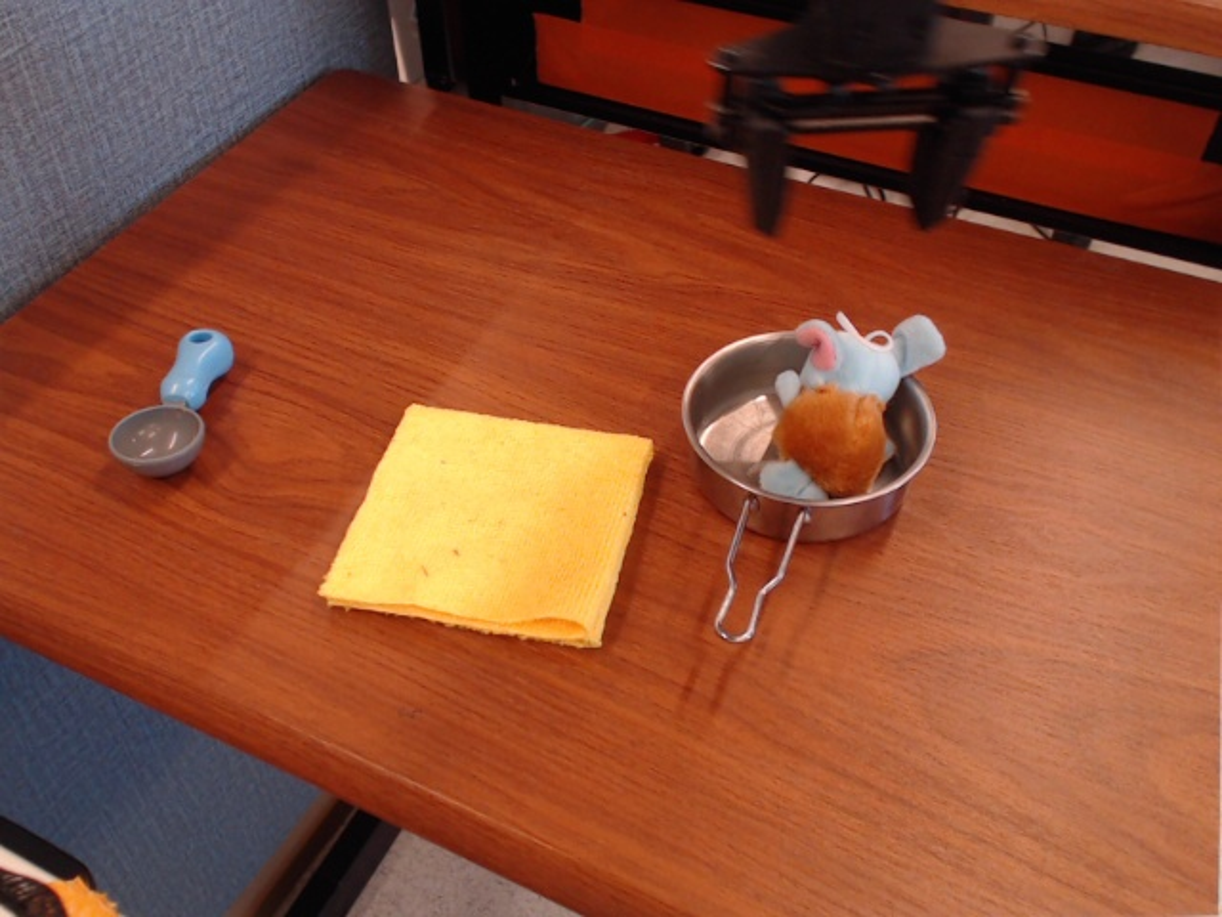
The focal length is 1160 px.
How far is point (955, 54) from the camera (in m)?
0.364
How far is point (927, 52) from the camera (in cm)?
36.5
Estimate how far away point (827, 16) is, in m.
0.363
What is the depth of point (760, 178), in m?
0.388
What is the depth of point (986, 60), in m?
0.363
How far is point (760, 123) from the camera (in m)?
0.371
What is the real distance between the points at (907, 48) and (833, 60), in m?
0.022
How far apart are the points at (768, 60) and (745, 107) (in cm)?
1.6
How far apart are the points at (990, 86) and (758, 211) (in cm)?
8.3
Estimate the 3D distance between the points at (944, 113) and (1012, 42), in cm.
2.9
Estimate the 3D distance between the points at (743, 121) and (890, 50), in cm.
5.0
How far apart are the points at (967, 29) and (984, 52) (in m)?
0.013
